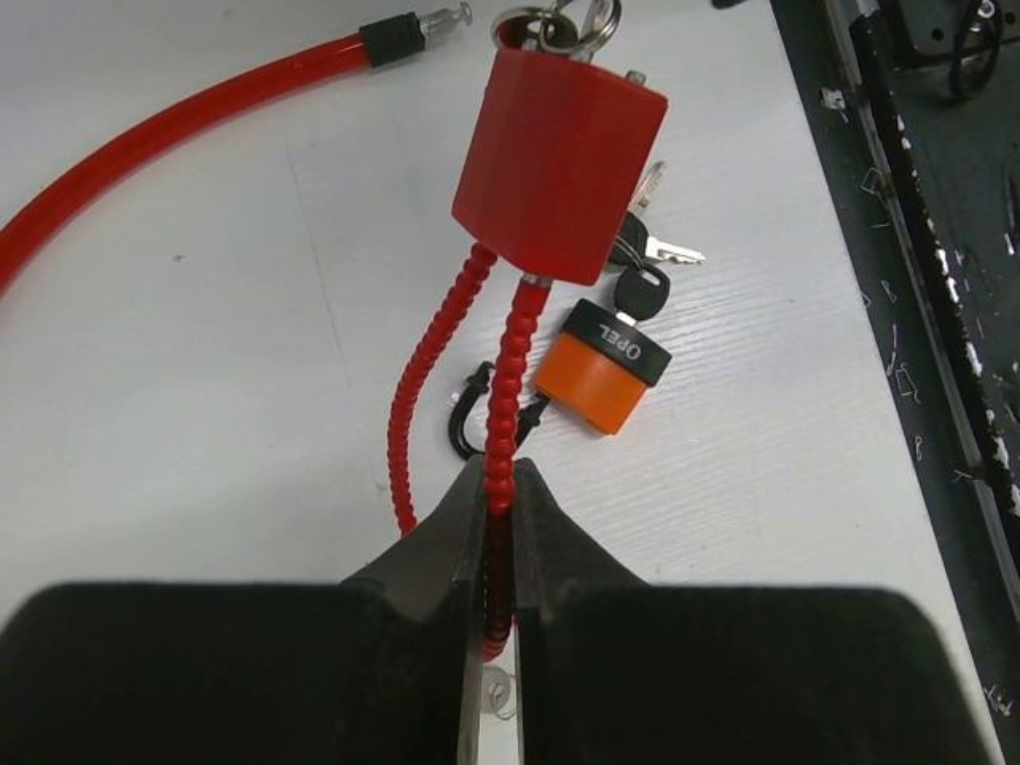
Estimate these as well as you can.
Prompt: Moving straight at a fixed speed, which of the red lock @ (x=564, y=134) or the orange padlock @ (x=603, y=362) would take the camera fewer seconds to touch?
Options: the orange padlock | the red lock
Response: the red lock

Prompt: In top-left-origin pixel coordinates, is the y of the red lock minus the y of the orange padlock negative or positive?
Options: positive | negative
Response: negative

Prompt: For the orange padlock and the red lock to be equally far from the camera by moving only the orange padlock, should the orange padlock go away from the camera or toward the camera?
Options: toward the camera | away from the camera
Response: toward the camera

Prompt: Sorting by position in the frame with the highest in the image listed first, which of the red lock or the orange padlock comes first?
Options: the orange padlock | the red lock
Response: the red lock

